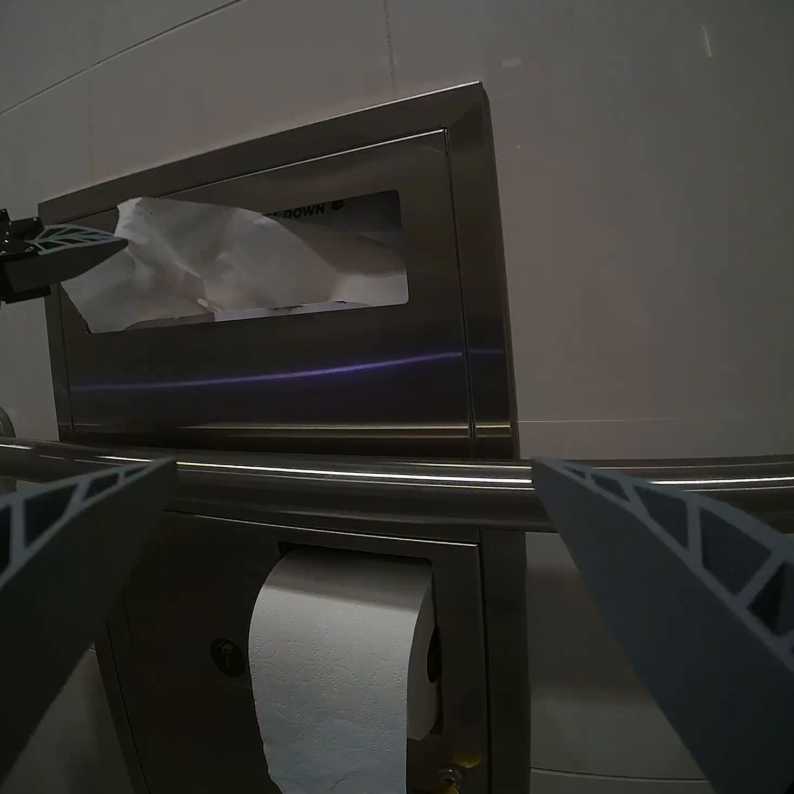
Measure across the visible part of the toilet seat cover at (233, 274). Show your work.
True size ≈ 8.8 cm
Endpoints: (227, 206), (238, 318)
Size in the image = sqrt((238 - 227)^2 + (318 - 206)^2) = 113 px
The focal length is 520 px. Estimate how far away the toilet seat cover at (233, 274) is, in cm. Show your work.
Depth = focal length * true size / size in the image = 520 * 8.8 / 113 = 40.5 cm
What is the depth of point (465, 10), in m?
0.329
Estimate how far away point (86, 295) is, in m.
0.413
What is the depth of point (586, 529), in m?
0.084
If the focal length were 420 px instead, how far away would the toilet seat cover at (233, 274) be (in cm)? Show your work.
Depth = focal length * true size / size in the image = 420 * 8.8 / 113 = 32.7 cm
